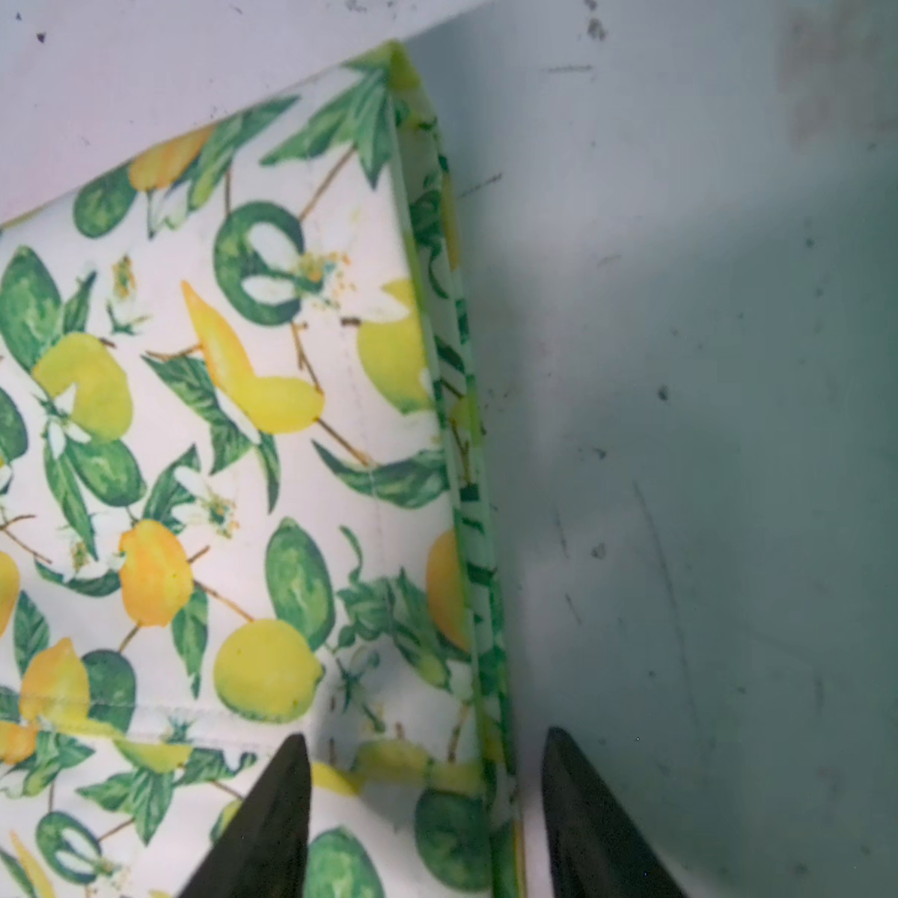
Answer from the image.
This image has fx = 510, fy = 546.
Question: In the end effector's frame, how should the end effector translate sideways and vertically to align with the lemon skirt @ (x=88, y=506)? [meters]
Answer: 0.071 m left and 0.029 m up.

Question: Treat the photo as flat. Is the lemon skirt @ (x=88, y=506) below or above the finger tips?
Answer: Above.

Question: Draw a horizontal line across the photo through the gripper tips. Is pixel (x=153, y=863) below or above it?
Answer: Below.

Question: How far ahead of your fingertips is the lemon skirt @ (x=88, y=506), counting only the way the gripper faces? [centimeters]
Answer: About 3.5 cm.

